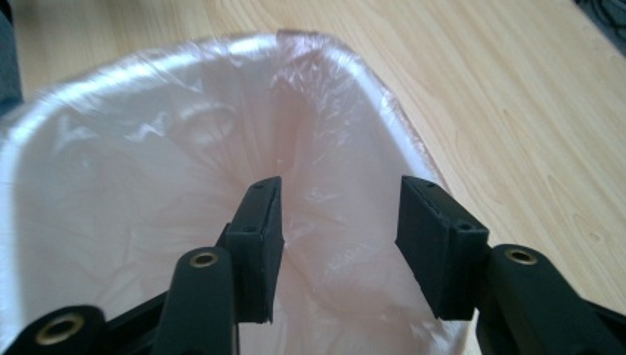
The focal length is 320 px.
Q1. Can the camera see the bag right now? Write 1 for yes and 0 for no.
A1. 1

